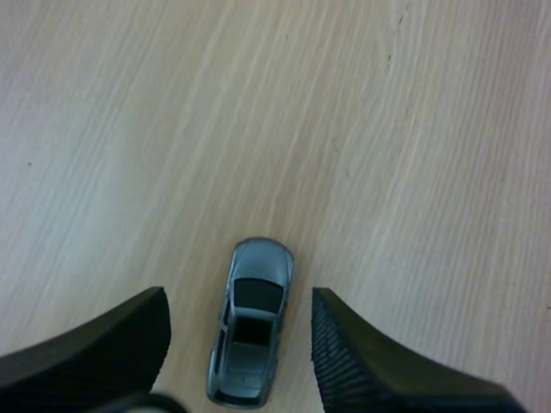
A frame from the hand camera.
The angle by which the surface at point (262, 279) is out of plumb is 74 deg.
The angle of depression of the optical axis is 81 deg.
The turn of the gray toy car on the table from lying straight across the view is 79 deg.
